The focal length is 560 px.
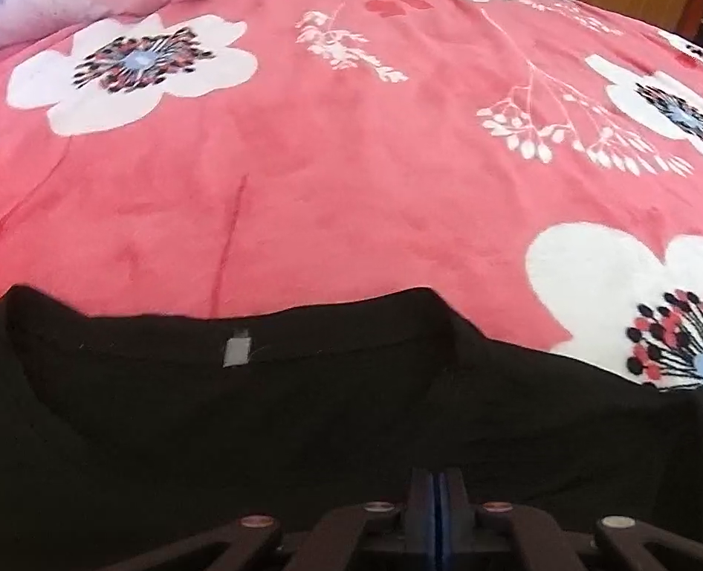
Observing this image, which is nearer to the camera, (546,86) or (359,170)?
(359,170)

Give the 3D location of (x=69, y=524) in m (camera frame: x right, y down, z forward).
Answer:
(-0.098, 0.076, 0.157)

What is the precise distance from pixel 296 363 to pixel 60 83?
356mm

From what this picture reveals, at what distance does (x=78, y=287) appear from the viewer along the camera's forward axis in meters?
0.240

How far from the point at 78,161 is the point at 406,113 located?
228 millimetres

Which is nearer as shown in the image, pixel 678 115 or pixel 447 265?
pixel 447 265

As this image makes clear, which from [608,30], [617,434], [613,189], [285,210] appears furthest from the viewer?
[608,30]

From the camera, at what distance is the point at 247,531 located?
89 millimetres

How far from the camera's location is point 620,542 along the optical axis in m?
0.075

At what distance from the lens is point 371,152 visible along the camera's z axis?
34.4 cm

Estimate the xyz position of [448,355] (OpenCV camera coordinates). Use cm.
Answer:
(3.9, 2.8, 22.1)

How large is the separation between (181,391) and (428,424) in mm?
95

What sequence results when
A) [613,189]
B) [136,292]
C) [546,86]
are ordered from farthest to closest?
1. [546,86]
2. [613,189]
3. [136,292]

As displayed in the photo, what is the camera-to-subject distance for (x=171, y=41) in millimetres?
469

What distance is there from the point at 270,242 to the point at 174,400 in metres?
0.099

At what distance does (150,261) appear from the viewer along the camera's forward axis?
0.840 feet

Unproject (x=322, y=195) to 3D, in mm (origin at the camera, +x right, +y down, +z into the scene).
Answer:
(-16, -50, 305)

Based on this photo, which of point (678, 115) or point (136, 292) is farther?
point (678, 115)

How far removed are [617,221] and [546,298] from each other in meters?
0.106

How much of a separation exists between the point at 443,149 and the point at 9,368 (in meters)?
0.285

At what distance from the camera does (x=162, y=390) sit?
0.202 meters

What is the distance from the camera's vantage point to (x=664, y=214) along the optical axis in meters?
0.344

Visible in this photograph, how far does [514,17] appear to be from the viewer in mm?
668
